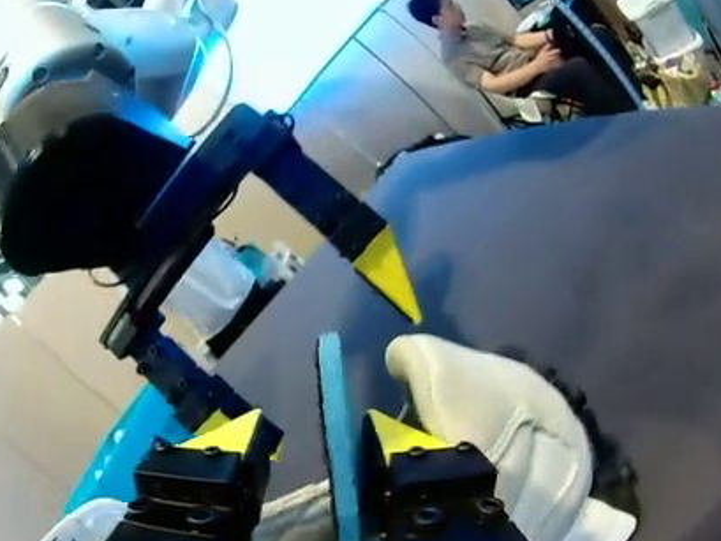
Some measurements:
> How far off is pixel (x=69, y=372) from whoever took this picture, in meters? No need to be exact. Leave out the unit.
1.81
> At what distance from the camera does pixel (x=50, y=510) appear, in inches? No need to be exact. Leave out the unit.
46
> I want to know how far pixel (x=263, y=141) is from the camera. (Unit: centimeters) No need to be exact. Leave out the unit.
14
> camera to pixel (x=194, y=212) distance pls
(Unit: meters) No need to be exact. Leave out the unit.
0.14
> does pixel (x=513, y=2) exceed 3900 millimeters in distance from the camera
No
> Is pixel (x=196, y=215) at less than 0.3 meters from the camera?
Yes
